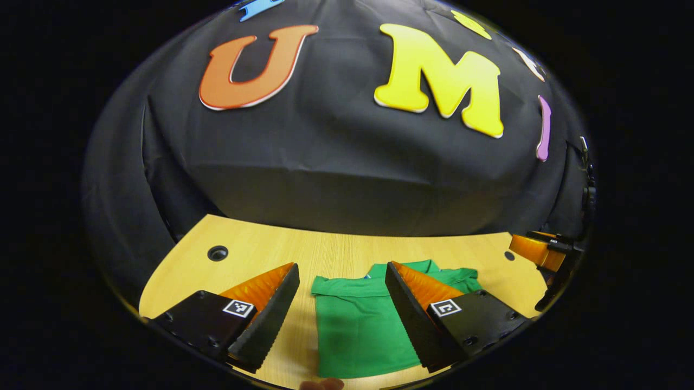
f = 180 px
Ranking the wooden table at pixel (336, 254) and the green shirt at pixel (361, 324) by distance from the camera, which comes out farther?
Of the wooden table at pixel (336, 254) and the green shirt at pixel (361, 324), the more remote from the camera is the wooden table.
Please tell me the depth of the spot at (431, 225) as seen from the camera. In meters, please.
From the lens, the spot at (431, 225) is about 0.402 m away.
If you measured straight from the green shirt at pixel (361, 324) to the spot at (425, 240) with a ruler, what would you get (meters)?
From the green shirt at pixel (361, 324) to the spot at (425, 240) it is 0.289 m.
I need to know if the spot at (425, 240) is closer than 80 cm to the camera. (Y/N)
Y
